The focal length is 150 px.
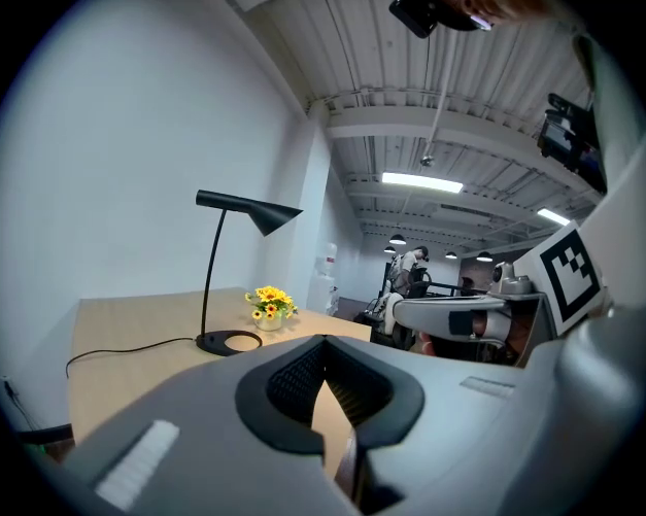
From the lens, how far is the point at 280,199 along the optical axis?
137.7 centimetres

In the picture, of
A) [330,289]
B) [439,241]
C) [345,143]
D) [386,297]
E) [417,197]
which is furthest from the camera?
[439,241]

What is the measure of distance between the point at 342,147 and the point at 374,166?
744 millimetres

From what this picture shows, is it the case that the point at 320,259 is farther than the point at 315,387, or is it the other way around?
the point at 320,259

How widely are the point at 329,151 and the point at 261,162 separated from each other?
1.024 meters

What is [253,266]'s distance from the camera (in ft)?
4.021

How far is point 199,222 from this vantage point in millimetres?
741

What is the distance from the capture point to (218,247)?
2.931 ft

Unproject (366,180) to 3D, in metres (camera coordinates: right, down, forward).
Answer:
(0.967, -1.730, 3.208)

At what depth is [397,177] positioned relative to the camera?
1901 millimetres

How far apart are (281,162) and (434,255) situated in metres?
5.035

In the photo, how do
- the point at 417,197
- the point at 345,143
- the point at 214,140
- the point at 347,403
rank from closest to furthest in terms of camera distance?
the point at 347,403 < the point at 214,140 < the point at 345,143 < the point at 417,197

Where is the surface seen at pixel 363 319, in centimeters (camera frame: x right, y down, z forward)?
(36.6, 56.4, 133.8)

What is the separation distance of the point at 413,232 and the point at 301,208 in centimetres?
444.3

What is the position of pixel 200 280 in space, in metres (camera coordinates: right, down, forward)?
(-0.737, 0.136, 0.788)

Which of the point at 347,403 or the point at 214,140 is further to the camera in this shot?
the point at 214,140

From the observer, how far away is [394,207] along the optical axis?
4.095m

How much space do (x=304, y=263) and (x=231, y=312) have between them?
3.199 ft

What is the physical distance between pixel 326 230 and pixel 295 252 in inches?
56.97

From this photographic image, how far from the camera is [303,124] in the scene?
1.405 m

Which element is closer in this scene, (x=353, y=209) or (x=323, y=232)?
(x=323, y=232)

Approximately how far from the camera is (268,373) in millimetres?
56

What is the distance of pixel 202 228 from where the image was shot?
766mm
